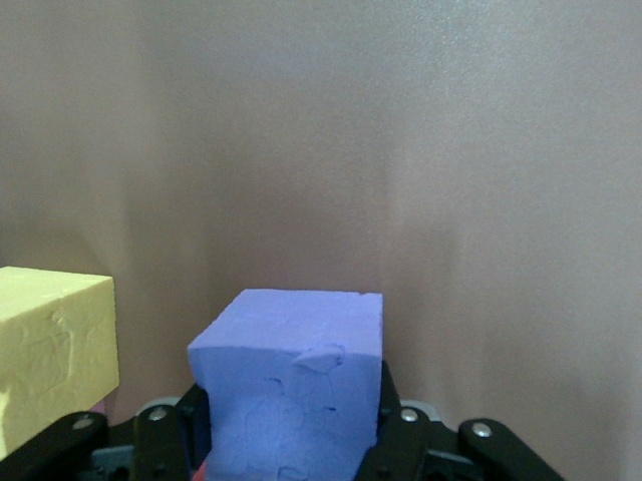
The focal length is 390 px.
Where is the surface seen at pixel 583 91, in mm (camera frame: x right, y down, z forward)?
(98, -58, 146)

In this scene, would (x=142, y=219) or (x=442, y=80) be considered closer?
(x=442, y=80)

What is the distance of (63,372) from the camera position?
16.2 centimetres

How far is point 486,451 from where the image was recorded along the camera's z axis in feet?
0.32

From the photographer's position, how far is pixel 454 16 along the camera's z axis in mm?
147

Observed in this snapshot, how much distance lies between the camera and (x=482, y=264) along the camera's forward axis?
163mm

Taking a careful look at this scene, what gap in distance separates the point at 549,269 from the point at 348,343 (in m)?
0.10

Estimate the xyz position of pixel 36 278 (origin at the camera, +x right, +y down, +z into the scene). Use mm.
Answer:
(-135, 16, 180)

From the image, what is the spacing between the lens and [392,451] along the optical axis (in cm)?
9.2

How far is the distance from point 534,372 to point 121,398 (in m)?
0.20

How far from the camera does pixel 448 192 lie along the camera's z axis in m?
0.16

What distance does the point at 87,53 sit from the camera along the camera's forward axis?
0.17m

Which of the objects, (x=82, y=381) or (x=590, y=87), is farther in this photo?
(x=82, y=381)

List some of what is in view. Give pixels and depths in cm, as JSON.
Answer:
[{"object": "yellow block", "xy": [49, 350], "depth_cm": 15.4}, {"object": "purple block", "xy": [291, 382], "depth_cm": 11.7}]

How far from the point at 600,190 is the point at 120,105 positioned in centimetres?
20.4

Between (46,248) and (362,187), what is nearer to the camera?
(362,187)

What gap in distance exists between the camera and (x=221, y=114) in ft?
0.54

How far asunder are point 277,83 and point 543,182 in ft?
0.38
